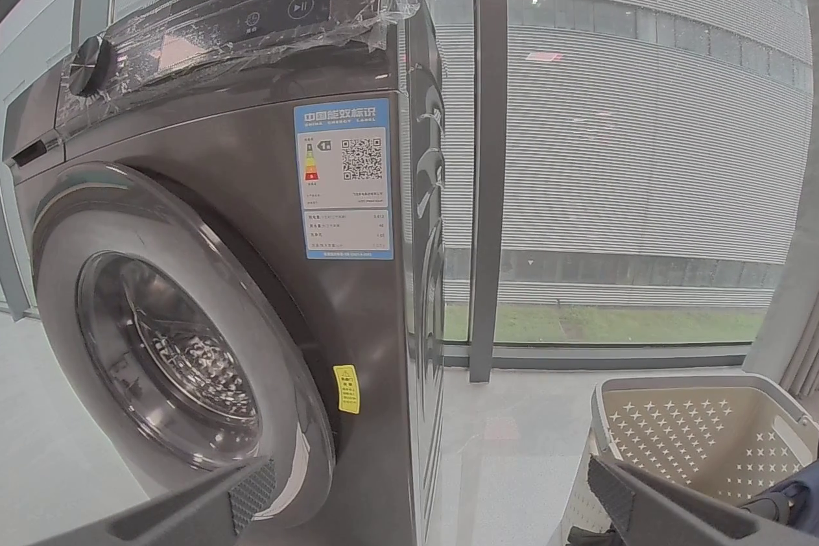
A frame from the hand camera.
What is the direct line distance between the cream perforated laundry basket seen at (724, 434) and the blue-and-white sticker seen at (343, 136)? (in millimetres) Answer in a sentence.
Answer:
The straight-line distance between the cream perforated laundry basket seen at (724, 434) and the blue-and-white sticker seen at (343, 136) is 776 mm.
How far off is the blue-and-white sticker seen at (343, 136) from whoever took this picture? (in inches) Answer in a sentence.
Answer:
The blue-and-white sticker seen at (343, 136) sits 8.1 in from the camera.
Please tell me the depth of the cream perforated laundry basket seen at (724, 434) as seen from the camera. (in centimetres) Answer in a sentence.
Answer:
The cream perforated laundry basket seen at (724, 434) sits 48.0 cm from the camera.
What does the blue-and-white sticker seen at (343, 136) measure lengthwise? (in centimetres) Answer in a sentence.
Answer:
The true length of the blue-and-white sticker seen at (343, 136), not its pixel size, is 10.7 cm.
